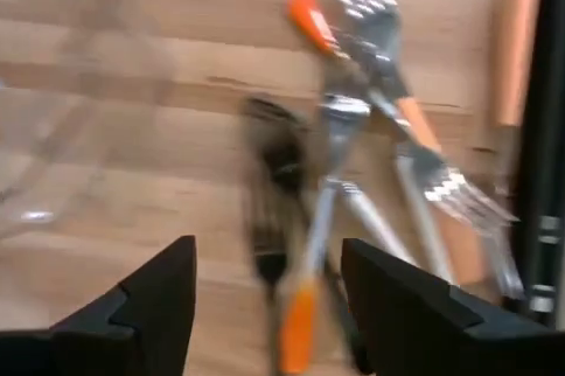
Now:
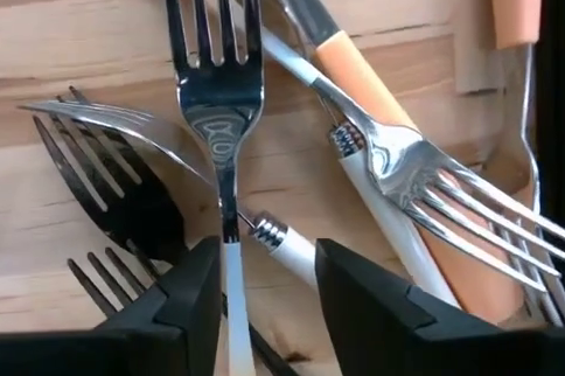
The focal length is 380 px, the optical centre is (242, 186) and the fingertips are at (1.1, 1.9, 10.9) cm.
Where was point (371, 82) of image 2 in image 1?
[424, 126]
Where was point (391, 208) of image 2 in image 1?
[419, 193]
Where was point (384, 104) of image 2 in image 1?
[428, 139]
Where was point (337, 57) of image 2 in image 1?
[409, 109]
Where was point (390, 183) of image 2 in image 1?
[423, 179]
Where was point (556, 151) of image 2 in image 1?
[518, 189]
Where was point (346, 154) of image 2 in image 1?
[401, 159]
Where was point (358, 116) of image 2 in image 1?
[413, 140]
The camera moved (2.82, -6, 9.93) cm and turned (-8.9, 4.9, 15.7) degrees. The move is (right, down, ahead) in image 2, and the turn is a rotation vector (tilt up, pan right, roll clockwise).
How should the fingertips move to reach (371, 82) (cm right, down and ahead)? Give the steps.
In image 1: (424, 126)
Lens distortion: small
Without the rotation = (424, 126) rotated by (8.9, -4.9, -15.7) degrees = (362, 23)
Parallax in y = 23 − 82 = -59 px
Pixels from centre = 23 − 186 = -163 px
Depth = (focal length × move down − pixels from centre × move ahead) / parallax = (380 × (-6) − (-163) × 9.93) / (-59) = (-2280 − (-1618.59)) / (-59) = -661.41 / (-59) = 11.2 cm
Right of the camera = (x − centre x) × depth / focal length = (371 − 242) × 11.2 / 380 = 3.8 cm
Down from the camera = (y − centre y) × depth / focal length = (82 − 186) × 11.2 / 380 = -3.1 cm
From the fingertips = (right, down, depth) − fingertips = (3.8, -3.1, 11.2) − (1.1, 1.9, 10.9) = (2.7, -5.0, 0.3) cm
Between the fingers? no
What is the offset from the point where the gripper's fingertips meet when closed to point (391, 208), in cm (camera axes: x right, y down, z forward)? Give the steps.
In image 1: (419, 193)
Lens distortion: small
Without the rotation = (419, 193) rotated by (8.9, -4.9, -15.7) degrees = (372, 92)
Parallax in y = 92 − 208 = -116 px
Pixels from centre = 92 − 186 = -94 px
Depth = (focal length × move down − pixels from centre × move ahead) / parallax = (380 × (-6) − (-94) × 9.93) / (-116) = (-2280 − (-933.42)) / (-116) = -1346.58 / (-116) = 11.6 cm
Right of the camera = (x − centre x) × depth / focal length = (391 − 242) × 11.6 / 380 = 4.5 cm
Down from the camera = (y − centre y) × depth / focal length = (208 − 186) × 11.6 / 380 = 0.7 cm
From the fingertips = (right, down, depth) − fingertips = (4.5, 0.7, 11.6) − (1.1, 1.9, 10.9) = (3.4, -1.2, 0.7) cm
Between the fingers? maybe
